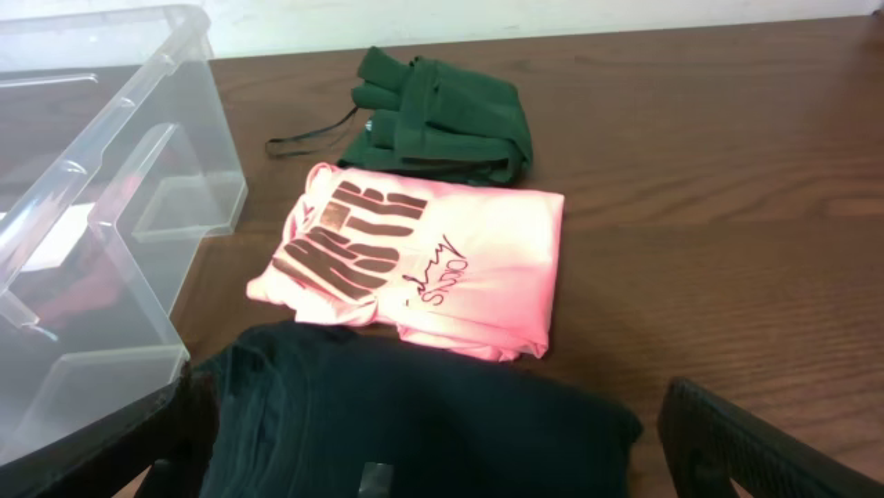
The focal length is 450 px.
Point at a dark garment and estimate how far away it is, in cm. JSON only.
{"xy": [449, 136], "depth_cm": 30.6}
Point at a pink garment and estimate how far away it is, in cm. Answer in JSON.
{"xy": [421, 255], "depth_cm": 26.6}
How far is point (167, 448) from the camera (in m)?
0.08
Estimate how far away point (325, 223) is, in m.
0.28
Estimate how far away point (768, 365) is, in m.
0.24
